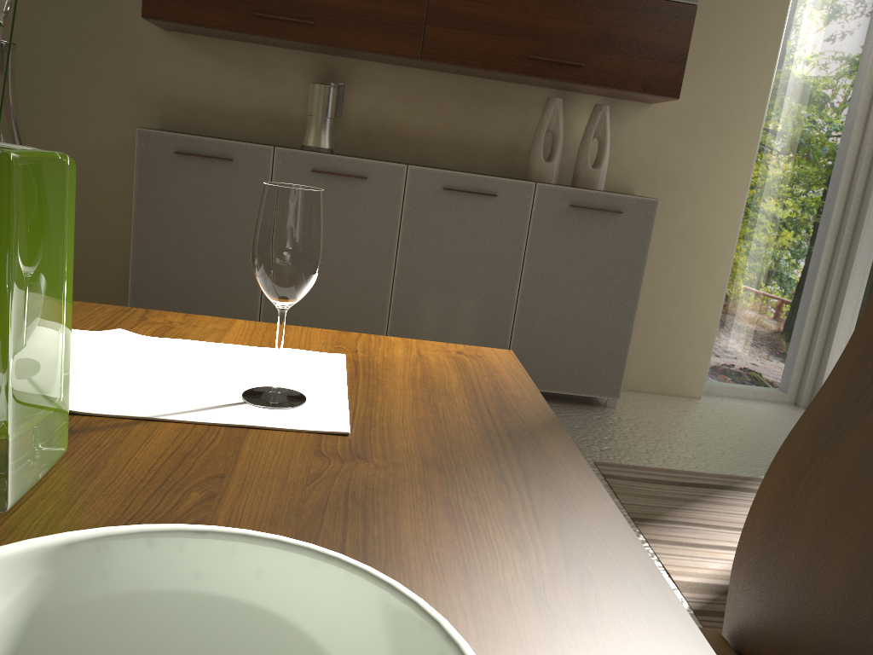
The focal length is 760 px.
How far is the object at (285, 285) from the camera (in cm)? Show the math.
Edge pixels: (293, 184), (270, 407)
True size ≈ 23.9 cm
Size in the image = √((293 - 270)² + (407 - 184)²) = 224 px
Distance from the camera = focal length · true size / size in the image = 760 · 23.9 / 224 = 81.1 cm
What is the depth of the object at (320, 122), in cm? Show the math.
Edge pixels: (332, 83), (322, 153)
True size ≈ 31.6 cm
Size in the image = √((332 - 322)² + (153 - 83)²) = 71 px
Distance from the camera = focal length · true size / size in the image = 760 · 31.6 / 71 = 338.3 cm
